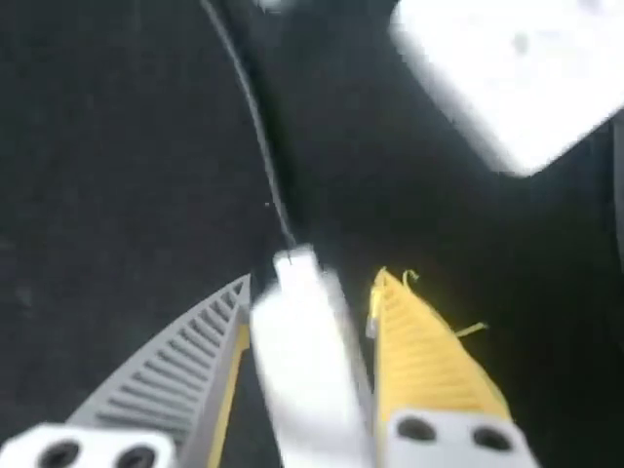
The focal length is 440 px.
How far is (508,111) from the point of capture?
0.10m

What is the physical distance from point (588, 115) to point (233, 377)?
3.88 inches

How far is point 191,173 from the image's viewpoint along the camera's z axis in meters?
0.12

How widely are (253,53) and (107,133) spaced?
4.2 cm

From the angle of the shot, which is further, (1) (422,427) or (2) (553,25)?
(2) (553,25)

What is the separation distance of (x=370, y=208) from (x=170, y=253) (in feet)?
0.18

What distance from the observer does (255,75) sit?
113 mm

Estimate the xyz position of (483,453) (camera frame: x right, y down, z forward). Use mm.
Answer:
(28, 35, 68)

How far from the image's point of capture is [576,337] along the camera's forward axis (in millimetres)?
125

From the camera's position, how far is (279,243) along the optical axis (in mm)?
118

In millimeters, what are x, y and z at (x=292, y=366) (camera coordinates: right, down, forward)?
(-2, 32, 102)

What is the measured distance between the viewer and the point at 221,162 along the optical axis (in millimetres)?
115

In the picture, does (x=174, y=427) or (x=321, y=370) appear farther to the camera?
(x=321, y=370)

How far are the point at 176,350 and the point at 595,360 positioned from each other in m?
0.12

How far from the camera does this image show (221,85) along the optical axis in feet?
0.37

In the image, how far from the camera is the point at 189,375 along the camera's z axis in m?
0.09

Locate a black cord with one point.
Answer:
(257, 128)

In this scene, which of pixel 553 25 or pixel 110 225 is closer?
pixel 553 25
